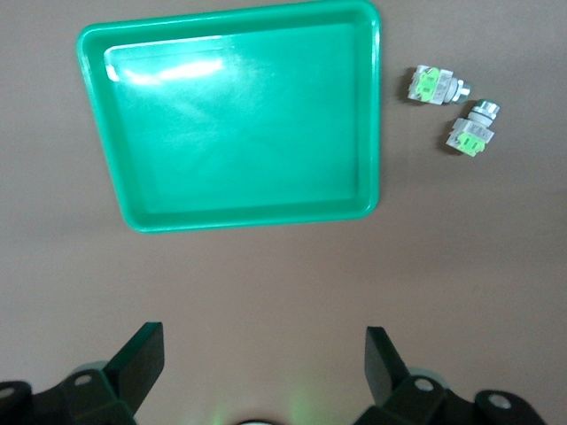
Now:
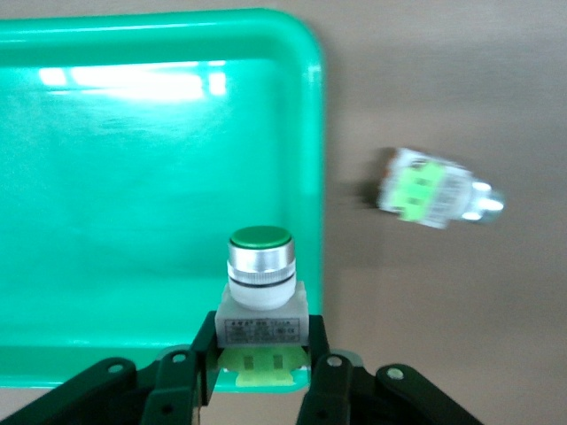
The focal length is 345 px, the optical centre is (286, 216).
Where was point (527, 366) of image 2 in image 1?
[497, 200]
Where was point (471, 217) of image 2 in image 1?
[456, 98]
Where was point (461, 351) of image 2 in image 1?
[458, 192]
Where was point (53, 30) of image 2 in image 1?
[254, 14]
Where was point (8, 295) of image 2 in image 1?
[194, 174]
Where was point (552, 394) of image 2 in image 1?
[513, 219]
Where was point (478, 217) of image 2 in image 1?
[457, 98]
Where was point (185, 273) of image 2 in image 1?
[300, 150]
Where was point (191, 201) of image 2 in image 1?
[306, 105]
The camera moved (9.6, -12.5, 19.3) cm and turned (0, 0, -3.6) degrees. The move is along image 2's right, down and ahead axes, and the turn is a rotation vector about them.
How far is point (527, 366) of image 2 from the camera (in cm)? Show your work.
Match in image 1: (497, 200)
Lens distortion: small
Corrected for the turn = (497, 200) rotated by (0, 0, 3.6) degrees = (498, 213)
Disparity in y = 213 − 366 = -153 px
Pixels from centre = 213 − 216 = -3 px
Depth = (focal length × move down − pixels from centre × move ahead) / disparity = (345 × (-12.5) − (-3) × 19.3) / (-153) = (-4312.5 − (-57.9)) / (-153) = -4254.6 / (-153) = 27.8 cm
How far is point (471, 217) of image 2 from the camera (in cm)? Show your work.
Match in image 1: (456, 98)
Lens distortion: small
Corrected for the turn = (456, 98) rotated by (0, 0, 3.6) degrees = (463, 109)
Disparity in y = 109 − 217 = -108 px
Pixels from centre = 109 − 216 = -107 px
Depth = (focal length × move down − pixels from centre × move ahead) / disparity = (345 × (-12.5) − (-107) × 19.3) / (-108) = (-4312.5 − (-2065.1)) / (-108) = -2247.4 / (-108) = 20.8 cm
